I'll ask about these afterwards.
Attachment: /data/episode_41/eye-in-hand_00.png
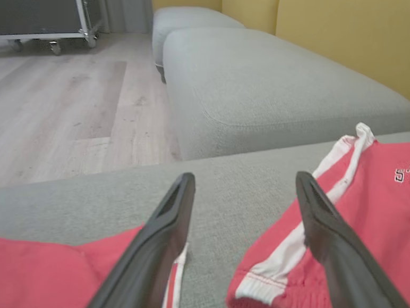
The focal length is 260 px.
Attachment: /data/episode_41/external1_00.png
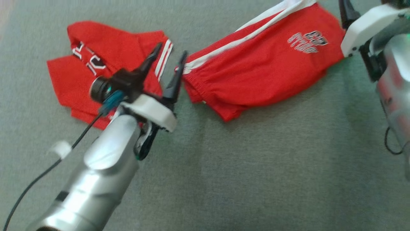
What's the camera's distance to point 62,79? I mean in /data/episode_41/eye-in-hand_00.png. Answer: 172.8 centimeters
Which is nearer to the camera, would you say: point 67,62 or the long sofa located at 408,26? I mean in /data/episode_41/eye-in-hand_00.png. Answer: The long sofa located at 408,26
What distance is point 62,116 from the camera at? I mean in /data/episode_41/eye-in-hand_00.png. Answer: 128.7 centimeters
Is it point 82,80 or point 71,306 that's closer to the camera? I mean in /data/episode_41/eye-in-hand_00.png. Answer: Point 71,306
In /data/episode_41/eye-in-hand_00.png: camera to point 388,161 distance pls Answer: 27.0 centimeters
